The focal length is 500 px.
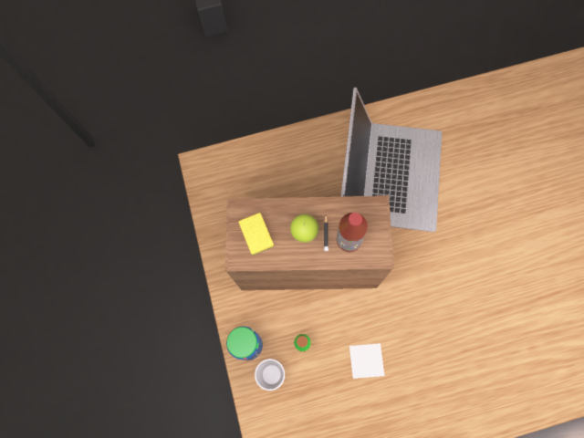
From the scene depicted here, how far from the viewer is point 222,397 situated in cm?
221.5

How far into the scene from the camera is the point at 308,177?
166.2 centimetres

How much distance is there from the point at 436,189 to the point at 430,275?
283mm

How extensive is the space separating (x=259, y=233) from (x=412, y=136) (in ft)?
2.345

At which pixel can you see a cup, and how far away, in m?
[269,374], 1.476 m

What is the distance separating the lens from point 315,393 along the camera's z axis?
1.460 meters

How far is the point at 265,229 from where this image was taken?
4.161 feet

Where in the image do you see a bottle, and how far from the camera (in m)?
(351,232), 1.136 m

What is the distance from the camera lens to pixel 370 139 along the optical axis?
5.523ft

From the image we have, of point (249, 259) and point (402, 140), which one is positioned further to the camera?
point (402, 140)

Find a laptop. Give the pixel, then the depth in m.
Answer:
[394,168], 1.648 m

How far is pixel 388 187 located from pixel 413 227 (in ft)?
0.509

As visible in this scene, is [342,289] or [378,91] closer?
[342,289]

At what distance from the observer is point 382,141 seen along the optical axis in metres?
1.679

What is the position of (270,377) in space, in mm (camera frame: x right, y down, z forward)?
(-63, 468, 1474)

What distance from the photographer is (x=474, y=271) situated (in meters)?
1.552

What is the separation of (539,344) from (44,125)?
251.4cm

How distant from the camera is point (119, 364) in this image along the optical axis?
7.452ft

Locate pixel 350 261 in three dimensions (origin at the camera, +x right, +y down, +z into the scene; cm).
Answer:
(14.9, 10.7, 126.2)

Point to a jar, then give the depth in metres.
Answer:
[244,343], 1.359 metres

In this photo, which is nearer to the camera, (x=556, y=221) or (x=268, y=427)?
(x=268, y=427)
